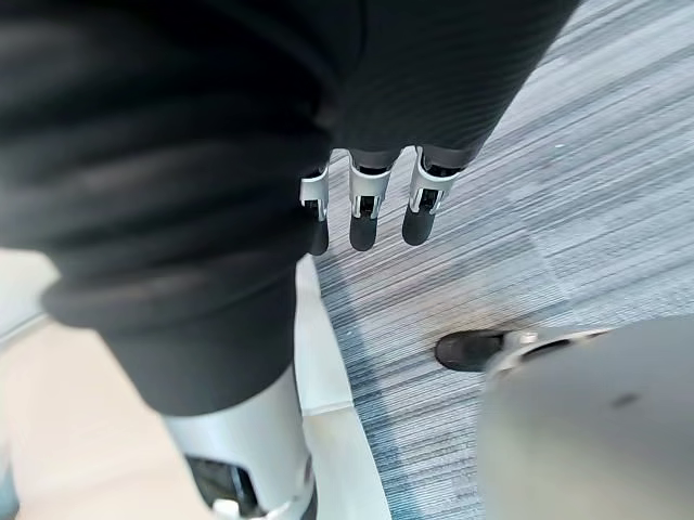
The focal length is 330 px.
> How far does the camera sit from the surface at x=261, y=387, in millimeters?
62
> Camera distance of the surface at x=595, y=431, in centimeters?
12
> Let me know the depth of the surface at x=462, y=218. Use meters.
0.60
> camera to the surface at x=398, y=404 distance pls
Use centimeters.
58
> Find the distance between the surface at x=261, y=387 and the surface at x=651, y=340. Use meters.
0.18
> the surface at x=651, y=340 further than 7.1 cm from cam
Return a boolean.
True
